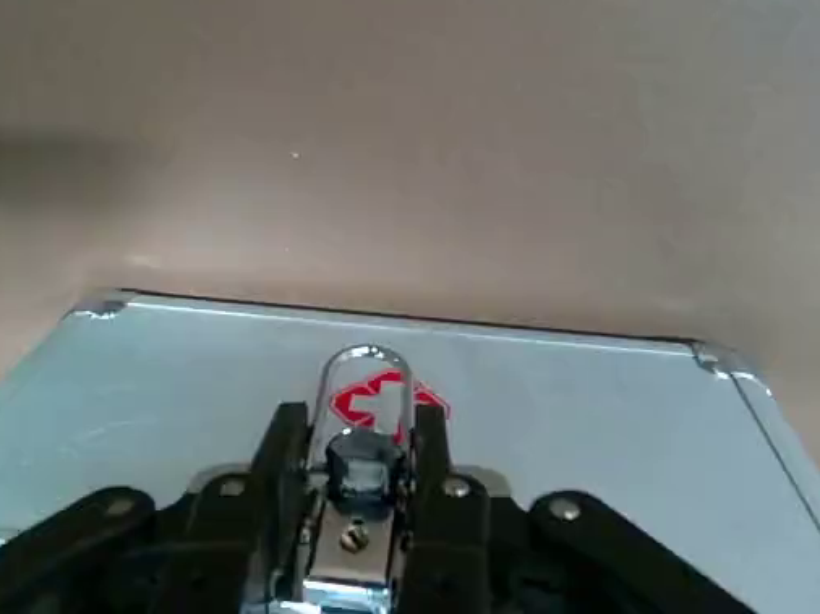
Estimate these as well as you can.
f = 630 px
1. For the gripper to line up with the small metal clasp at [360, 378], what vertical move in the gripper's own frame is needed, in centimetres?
up by 0.3
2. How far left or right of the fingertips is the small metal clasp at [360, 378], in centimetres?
left by 0.3
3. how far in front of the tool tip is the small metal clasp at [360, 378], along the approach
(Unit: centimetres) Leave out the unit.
3.3
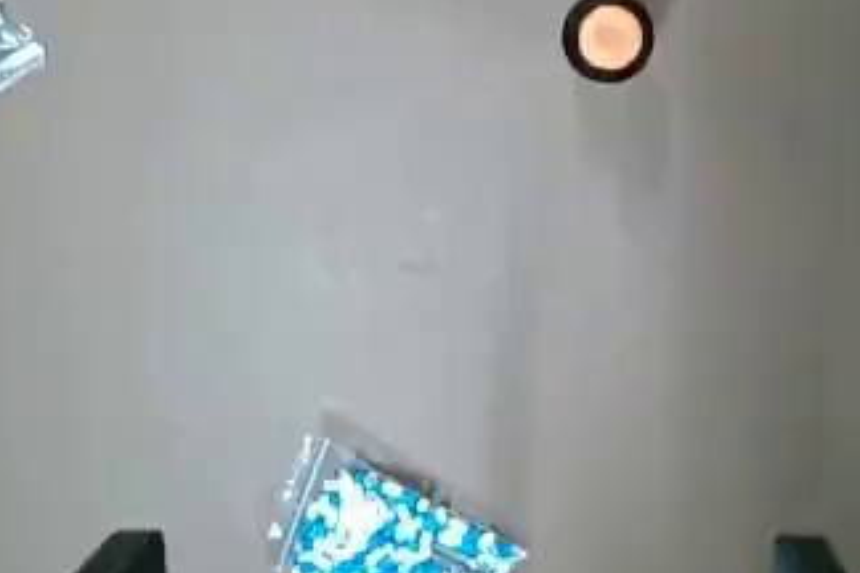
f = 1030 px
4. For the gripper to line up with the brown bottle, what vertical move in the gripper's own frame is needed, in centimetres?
up by 9.2
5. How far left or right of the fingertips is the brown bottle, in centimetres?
right by 3.8
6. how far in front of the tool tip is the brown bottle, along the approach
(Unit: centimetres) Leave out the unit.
33.3
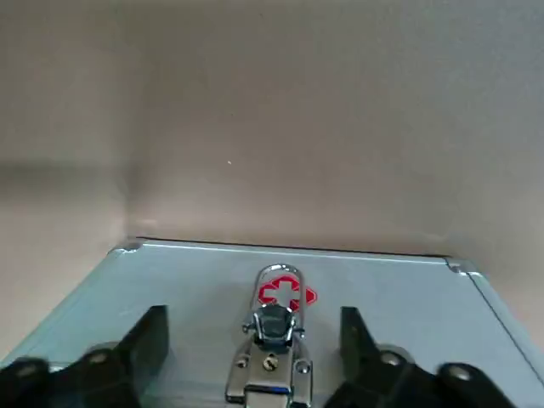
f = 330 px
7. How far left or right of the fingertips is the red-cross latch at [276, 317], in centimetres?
right by 1.0
